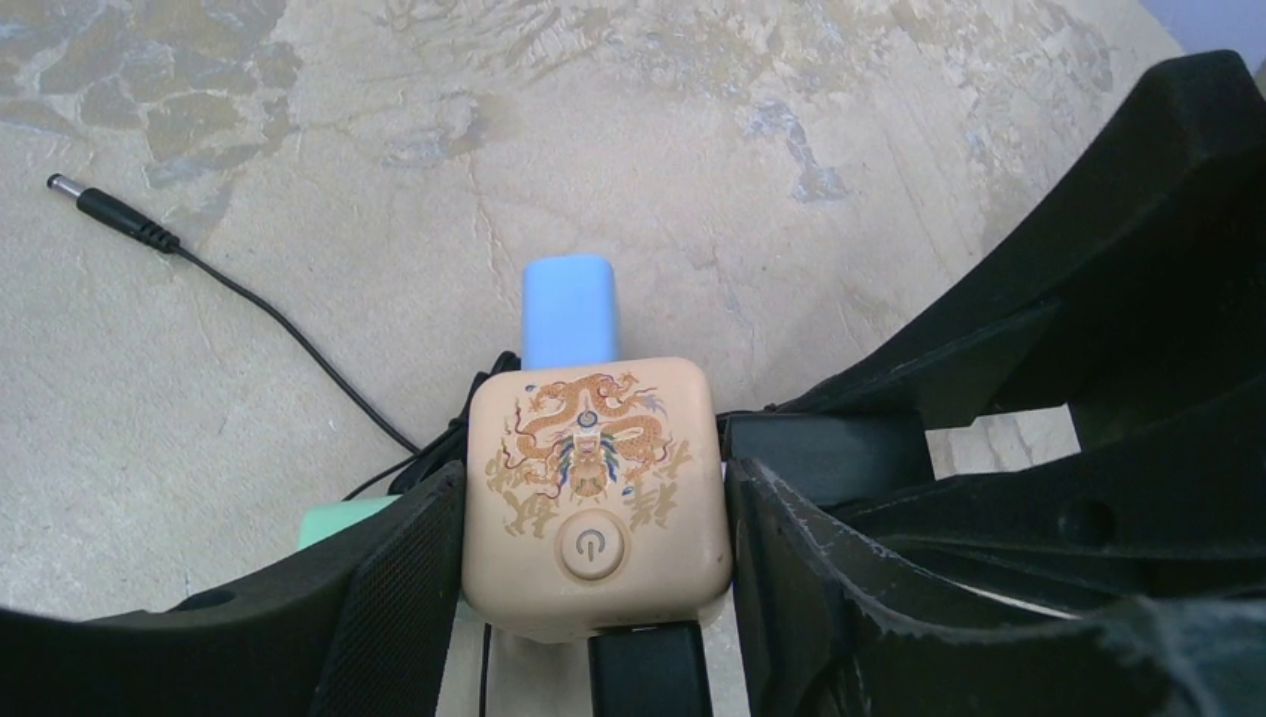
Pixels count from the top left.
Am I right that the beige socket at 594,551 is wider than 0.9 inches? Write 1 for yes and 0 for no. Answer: 1
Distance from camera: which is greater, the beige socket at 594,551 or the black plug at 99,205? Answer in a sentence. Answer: Between the beige socket at 594,551 and the black plug at 99,205, the greater distance from the camera belongs to the black plug.
